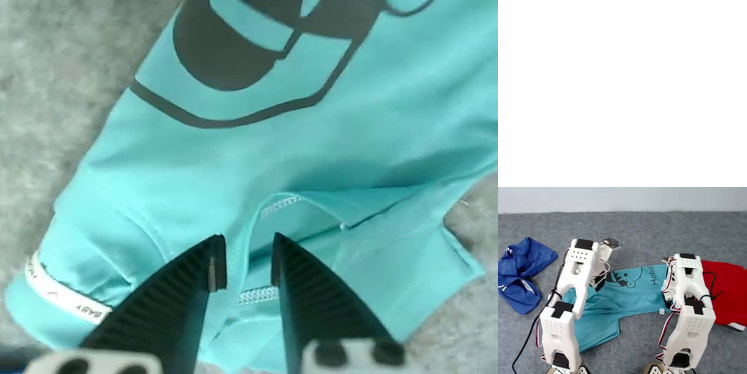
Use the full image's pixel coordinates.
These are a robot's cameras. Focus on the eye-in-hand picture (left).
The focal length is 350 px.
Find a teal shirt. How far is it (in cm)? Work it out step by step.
Pixel: (311, 156)
Opposite edges: (66, 187), (471, 187)
Apparent size = 471 - 66 = 405 px
Physical size ≈ 17.3 cm
Depth = focal length * physical size / apparent size = 350 * 17.3 / 405 = 15.0 cm
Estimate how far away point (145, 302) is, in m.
0.095
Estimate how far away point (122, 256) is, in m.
0.147
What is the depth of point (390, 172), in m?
0.157
